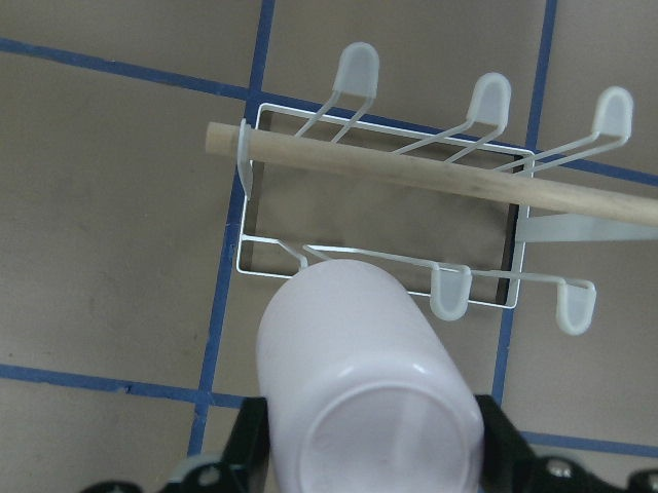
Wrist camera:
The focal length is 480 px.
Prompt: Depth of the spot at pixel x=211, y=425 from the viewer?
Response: 36.8 cm

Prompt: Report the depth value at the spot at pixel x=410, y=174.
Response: 21.0 cm

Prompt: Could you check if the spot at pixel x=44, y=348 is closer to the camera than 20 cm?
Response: no

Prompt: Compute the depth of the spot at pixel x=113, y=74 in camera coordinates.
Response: 36.0 cm

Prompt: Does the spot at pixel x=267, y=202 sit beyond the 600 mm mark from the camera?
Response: no

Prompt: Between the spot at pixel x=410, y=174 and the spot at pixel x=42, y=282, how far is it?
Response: 29.2 cm

